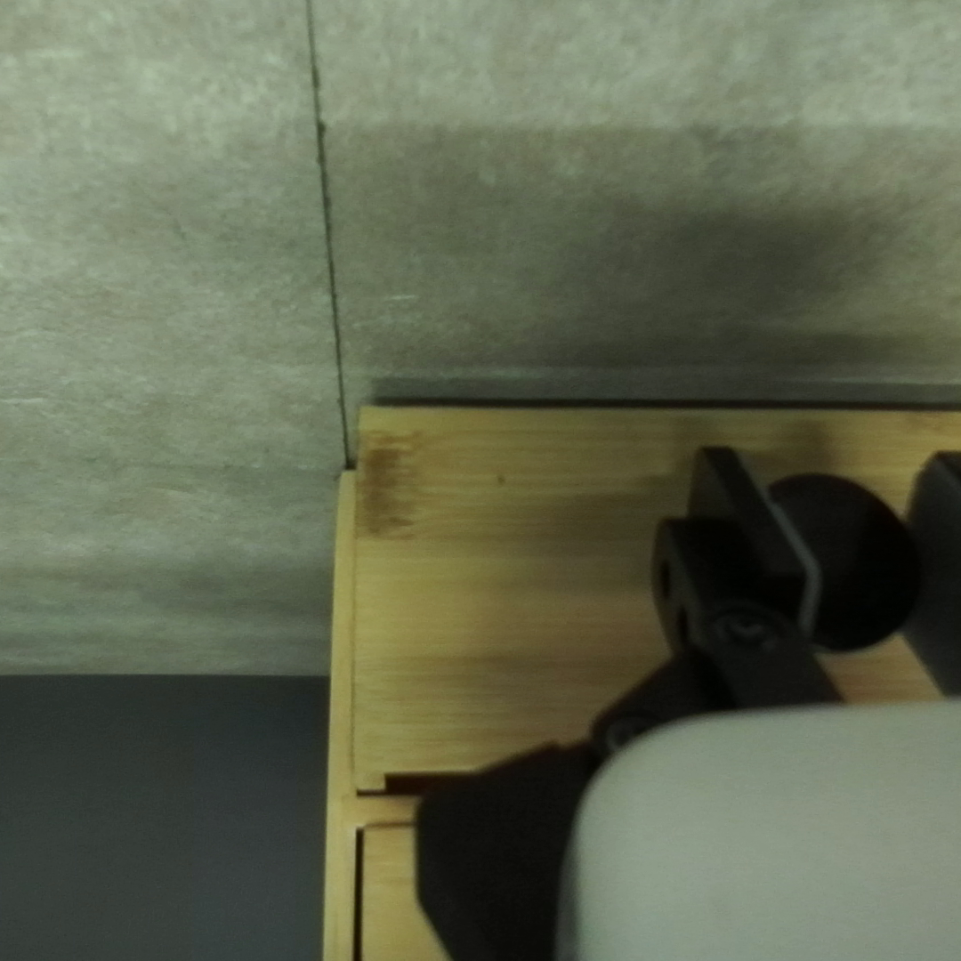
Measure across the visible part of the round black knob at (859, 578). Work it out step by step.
Real size ≈ 2.9 cm
Edges: (829, 475), (878, 641)
Size in pixels = sqrt((878 - 829)^2 + (641 - 475)^2) = 173 px
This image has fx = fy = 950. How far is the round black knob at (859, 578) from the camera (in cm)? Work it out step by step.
Depth = focal length * real size / size in pixels = 950 * 2.9 / 173 = 15.9 cm
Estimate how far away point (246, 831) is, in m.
0.519
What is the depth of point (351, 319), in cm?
17.5
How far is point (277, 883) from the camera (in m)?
0.513
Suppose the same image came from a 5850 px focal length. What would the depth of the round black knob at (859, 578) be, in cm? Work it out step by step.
Depth = focal length * real size / size in pixels = 5850 * 2.9 / 173 = 98.1 cm
